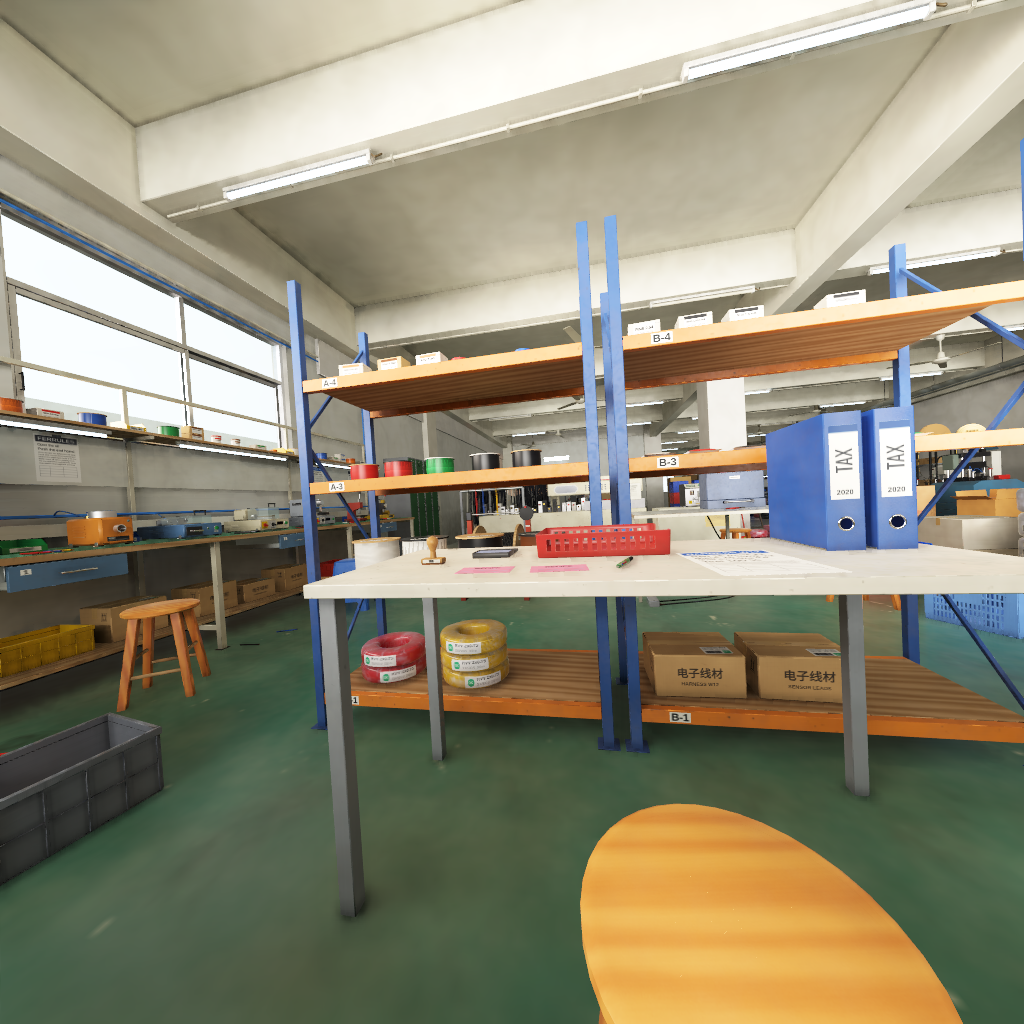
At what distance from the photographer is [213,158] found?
265.0 cm

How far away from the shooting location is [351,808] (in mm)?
855

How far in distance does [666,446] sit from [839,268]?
1600.0cm

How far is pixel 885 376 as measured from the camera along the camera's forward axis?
8540 millimetres

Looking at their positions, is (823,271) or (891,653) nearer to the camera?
(891,653)

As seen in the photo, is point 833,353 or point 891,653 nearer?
point 833,353

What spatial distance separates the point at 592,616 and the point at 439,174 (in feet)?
13.145

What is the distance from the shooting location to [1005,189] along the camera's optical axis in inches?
152.38

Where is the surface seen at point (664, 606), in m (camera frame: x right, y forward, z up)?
(1.249, 3.086, -0.774)

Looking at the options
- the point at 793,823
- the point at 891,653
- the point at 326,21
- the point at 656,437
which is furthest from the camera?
the point at 656,437

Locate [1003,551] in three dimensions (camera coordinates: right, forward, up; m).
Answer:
(4.208, 3.226, -0.338)

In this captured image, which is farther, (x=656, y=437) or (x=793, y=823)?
(x=656, y=437)

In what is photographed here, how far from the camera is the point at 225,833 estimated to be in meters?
1.100

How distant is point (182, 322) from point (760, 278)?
5.965 meters

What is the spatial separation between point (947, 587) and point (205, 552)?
14.487ft

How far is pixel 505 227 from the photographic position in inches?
157.36

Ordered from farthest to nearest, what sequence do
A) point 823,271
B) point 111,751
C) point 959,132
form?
point 823,271
point 959,132
point 111,751

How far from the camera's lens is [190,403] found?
325.7 cm

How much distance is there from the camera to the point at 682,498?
5785 mm

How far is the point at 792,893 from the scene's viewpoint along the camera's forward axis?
16.19 inches

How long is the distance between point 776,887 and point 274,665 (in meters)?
2.650

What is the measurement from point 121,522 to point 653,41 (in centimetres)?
413.0

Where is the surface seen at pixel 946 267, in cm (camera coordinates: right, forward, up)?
(603.9, 523.8, 339.8)
